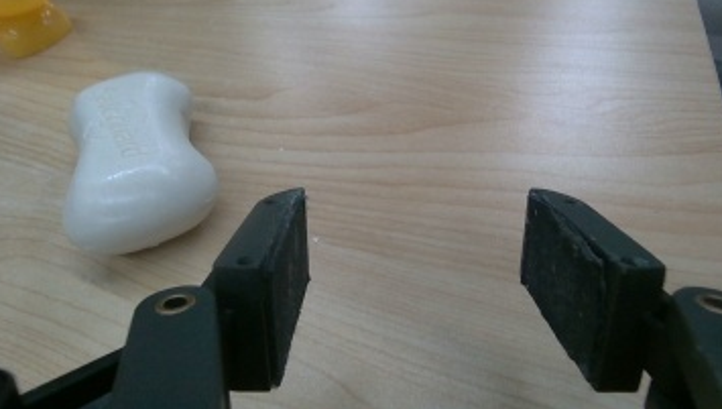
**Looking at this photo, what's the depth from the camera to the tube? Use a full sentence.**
I can't spot any tube.

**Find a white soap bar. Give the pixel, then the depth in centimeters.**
x=137, y=161, 15.4 cm

